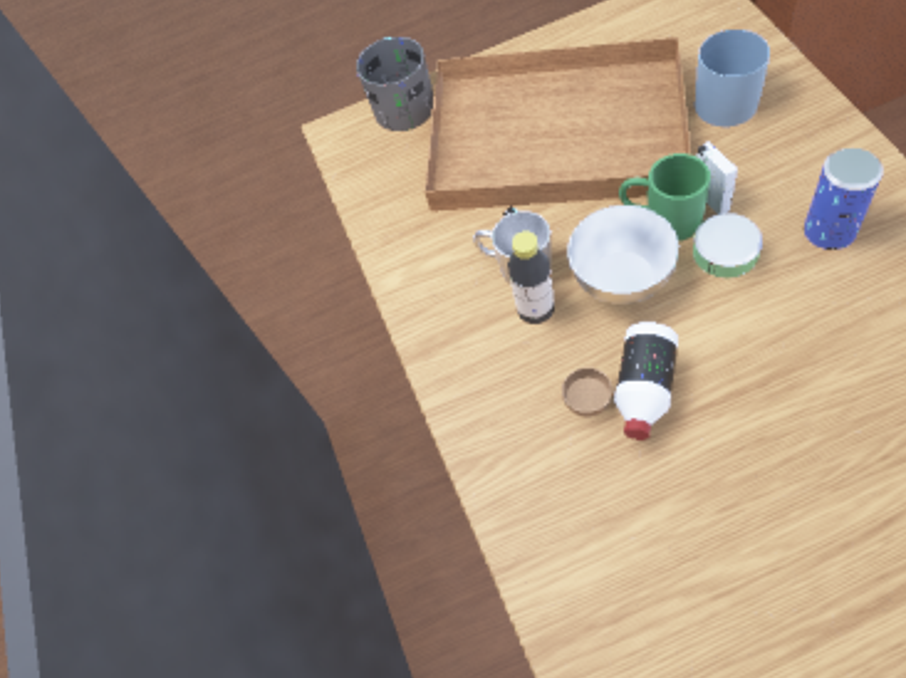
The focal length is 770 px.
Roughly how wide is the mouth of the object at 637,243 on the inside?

134mm.

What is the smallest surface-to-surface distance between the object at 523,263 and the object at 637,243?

28mm.

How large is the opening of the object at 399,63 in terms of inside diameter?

100mm.

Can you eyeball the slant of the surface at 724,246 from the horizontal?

1 deg.

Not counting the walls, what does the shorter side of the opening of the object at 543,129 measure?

268mm.

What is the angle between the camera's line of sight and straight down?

33 deg.

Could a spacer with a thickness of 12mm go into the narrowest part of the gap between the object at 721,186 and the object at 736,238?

Yes.

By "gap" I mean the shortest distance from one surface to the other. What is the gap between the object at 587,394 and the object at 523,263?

96mm.

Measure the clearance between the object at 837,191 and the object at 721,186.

98mm.

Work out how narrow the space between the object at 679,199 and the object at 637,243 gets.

10mm.

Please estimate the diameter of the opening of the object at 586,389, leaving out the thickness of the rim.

58mm.

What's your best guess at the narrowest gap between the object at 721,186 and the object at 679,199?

14mm.

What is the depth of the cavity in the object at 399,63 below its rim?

85mm.

